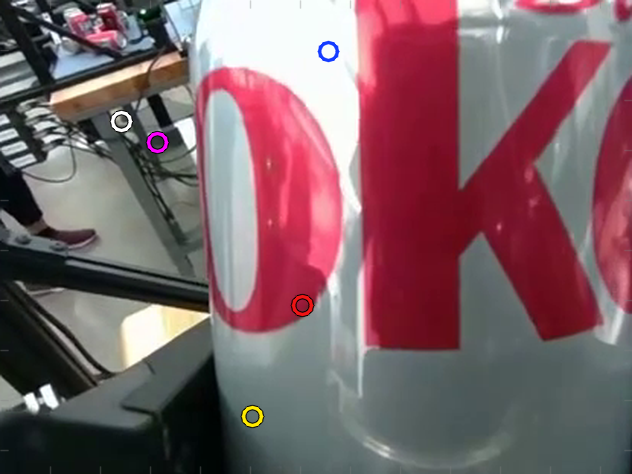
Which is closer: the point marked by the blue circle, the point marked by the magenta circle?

The point marked by the blue circle.

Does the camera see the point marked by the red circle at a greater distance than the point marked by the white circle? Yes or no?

No.

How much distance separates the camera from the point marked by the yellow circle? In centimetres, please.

Approximately 7 centimeters.

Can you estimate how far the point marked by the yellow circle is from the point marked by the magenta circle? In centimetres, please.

Approximately 332 centimeters.

